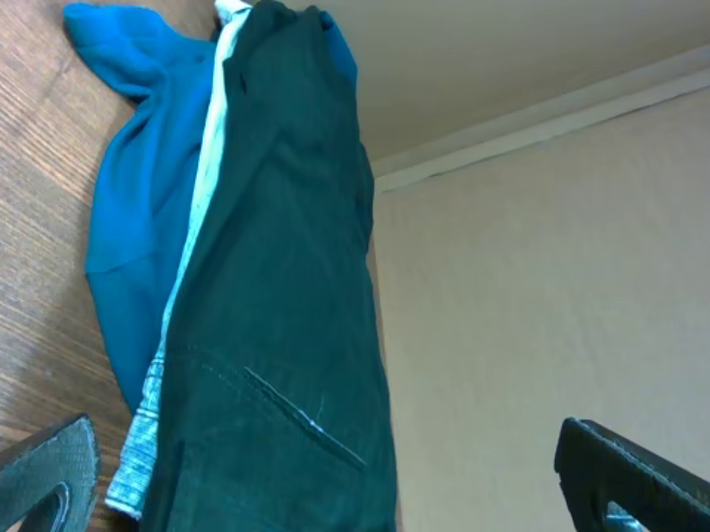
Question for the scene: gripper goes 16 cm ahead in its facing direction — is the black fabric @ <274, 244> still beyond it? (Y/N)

Y

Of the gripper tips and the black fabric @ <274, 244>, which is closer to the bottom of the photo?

the gripper tips

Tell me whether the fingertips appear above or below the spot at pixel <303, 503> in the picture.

above

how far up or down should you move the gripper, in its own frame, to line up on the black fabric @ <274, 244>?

down: 4.3 cm

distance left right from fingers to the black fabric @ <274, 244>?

left: 4.1 cm

